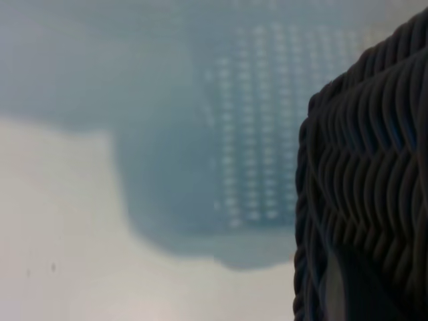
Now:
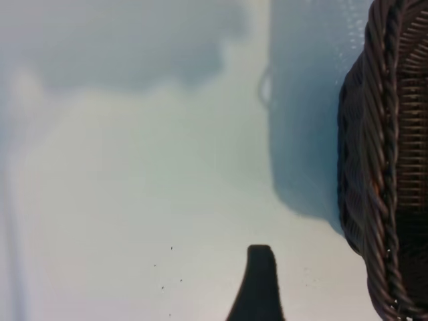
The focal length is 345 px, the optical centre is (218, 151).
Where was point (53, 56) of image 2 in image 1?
out of view
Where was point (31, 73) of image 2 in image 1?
out of view
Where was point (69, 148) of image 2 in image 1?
out of view
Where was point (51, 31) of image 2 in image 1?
out of view
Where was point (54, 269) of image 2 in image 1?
out of view
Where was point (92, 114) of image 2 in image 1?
out of view
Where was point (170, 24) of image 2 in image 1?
out of view
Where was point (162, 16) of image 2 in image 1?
out of view
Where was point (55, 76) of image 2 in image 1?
out of view
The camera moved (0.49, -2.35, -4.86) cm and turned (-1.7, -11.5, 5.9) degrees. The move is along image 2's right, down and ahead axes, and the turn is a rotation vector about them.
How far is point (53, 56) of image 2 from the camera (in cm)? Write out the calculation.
In image 1: out of view, so can't triangulate
Depth ~ 21.8 cm
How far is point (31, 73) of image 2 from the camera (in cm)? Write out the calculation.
In image 1: out of view, so can't triangulate
Depth ~ 21.8 cm
